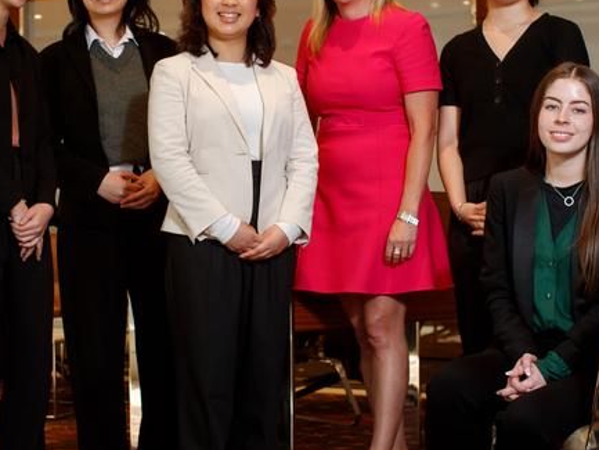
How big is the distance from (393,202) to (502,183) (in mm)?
517

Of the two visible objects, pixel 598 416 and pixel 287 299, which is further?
pixel 287 299

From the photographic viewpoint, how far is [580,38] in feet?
12.1

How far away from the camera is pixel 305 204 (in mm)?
3625

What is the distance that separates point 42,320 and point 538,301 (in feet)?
4.48

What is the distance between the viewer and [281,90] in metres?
3.70

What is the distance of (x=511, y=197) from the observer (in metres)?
3.30

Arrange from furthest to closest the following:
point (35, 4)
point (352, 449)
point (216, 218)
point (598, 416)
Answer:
point (35, 4) → point (352, 449) → point (216, 218) → point (598, 416)

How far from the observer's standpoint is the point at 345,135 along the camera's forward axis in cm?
383

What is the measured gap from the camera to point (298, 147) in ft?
12.1

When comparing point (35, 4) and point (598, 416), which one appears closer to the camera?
point (598, 416)

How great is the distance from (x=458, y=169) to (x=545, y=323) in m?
0.70

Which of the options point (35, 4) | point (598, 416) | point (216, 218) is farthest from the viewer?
point (35, 4)

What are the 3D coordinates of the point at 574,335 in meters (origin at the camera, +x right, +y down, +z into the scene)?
(0.65, 0.26, 3.09)

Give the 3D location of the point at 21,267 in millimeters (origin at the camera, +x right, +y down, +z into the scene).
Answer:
(-759, 117, 3591)

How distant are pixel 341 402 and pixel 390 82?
120 inches

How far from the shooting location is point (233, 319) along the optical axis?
11.8ft

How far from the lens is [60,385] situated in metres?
7.43

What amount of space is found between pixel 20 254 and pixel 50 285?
155mm

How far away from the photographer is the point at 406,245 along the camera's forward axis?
3.75 meters

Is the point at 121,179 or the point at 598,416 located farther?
the point at 121,179

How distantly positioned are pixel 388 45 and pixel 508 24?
1.15 ft

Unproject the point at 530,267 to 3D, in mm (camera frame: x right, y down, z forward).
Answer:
(567, 105, 3224)
